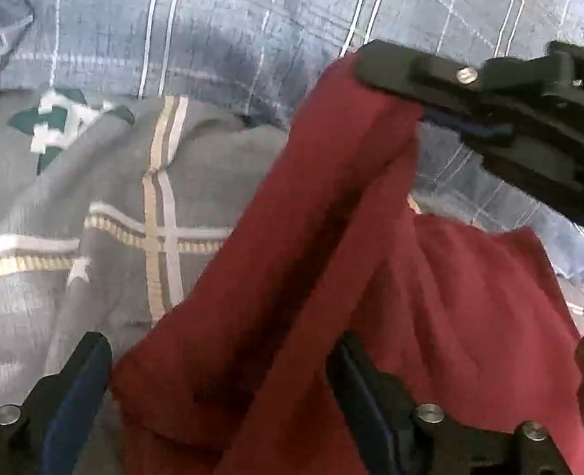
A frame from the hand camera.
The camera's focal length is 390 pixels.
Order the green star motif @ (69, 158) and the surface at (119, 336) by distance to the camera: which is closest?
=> the surface at (119, 336)
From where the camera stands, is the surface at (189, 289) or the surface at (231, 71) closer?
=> the surface at (189, 289)
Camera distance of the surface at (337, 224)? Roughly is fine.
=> 12 centimeters
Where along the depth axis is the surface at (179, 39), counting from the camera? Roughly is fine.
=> 24 centimeters
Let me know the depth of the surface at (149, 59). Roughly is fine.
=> 25 centimeters
